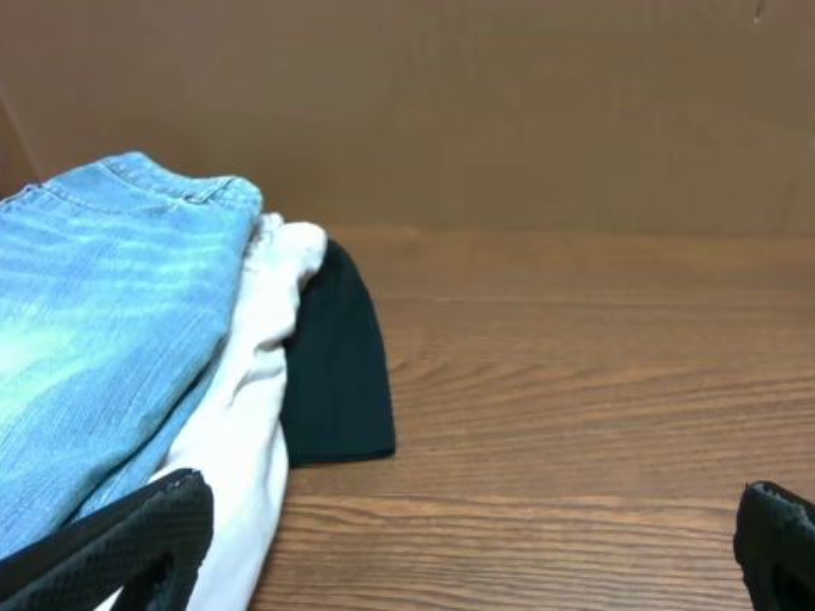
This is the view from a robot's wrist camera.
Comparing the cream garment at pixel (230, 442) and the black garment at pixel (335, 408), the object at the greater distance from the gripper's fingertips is the black garment.
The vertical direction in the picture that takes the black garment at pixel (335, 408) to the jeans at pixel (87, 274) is up.
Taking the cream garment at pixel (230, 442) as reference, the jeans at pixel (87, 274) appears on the left side in the photo.
